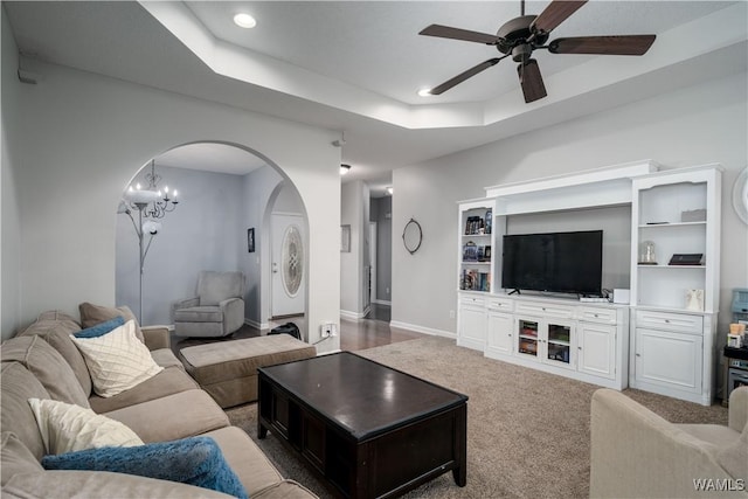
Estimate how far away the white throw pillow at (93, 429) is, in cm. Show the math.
Edge pixels: (28, 400), (143, 443)
Real size ≈ 37.2 cm
Size in pixels = √((143 - 28)² + (443 - 400)²) = 123 px
Focal length ≈ 370 px
Distance from the camera = focal length × real size / size in pixels = 370 × 37.2 / 123 = 111.9 cm
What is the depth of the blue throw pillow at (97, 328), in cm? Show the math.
Edge pixels: (75, 338), (125, 320)
Real size ≈ 34.9 cm
Size in pixels = √((125 - 75)² + (338 - 320)²) = 53 px
Distance from the camera = focal length × real size / size in pixels = 370 × 34.9 / 53 = 243.6 cm
